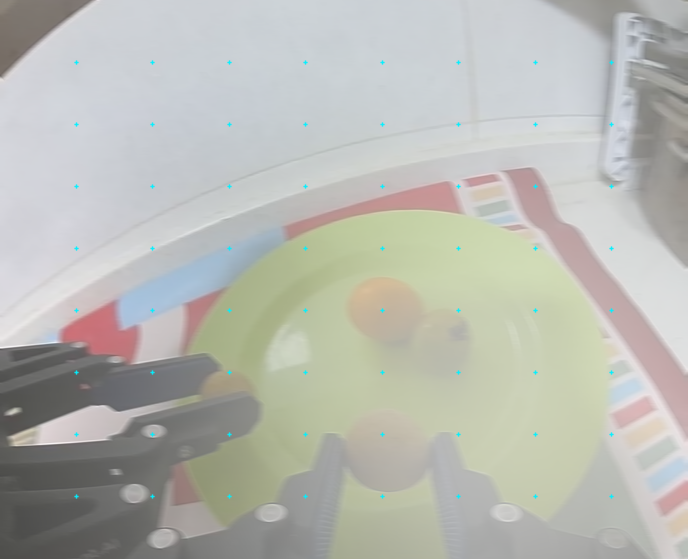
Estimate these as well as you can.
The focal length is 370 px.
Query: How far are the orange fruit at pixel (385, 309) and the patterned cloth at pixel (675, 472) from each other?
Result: Roughly 165 millimetres.
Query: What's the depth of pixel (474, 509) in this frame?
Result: Pixel (474, 509) sits about 67 millimetres away.
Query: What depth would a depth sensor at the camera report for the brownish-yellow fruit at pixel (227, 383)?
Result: That's 144 millimetres.
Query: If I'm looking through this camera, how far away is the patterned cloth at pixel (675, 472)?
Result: Roughly 97 millimetres.
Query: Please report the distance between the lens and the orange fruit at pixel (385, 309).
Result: 177 millimetres from the camera.
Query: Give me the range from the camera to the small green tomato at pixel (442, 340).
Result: It's roughly 155 millimetres from the lens.
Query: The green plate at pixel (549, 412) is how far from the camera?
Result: Its depth is about 129 millimetres.
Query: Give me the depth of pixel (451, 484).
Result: About 79 millimetres from the camera.
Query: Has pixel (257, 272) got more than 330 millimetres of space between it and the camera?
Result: No
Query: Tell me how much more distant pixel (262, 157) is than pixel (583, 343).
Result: That's about 112 millimetres.
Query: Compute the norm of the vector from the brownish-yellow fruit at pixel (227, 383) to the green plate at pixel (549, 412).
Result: It comes to 137 millimetres.
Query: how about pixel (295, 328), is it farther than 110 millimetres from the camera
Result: Yes
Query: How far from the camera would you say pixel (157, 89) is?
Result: Looks like 204 millimetres.
